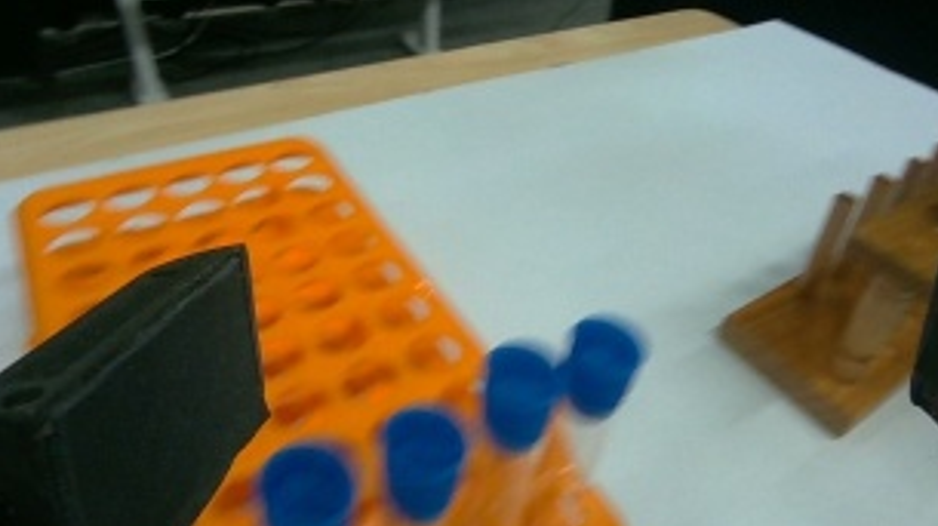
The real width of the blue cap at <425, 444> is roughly 1.3 centimeters.
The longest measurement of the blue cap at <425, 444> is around 2.0 centimeters.
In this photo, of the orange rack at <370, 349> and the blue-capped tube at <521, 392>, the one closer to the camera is the blue-capped tube.
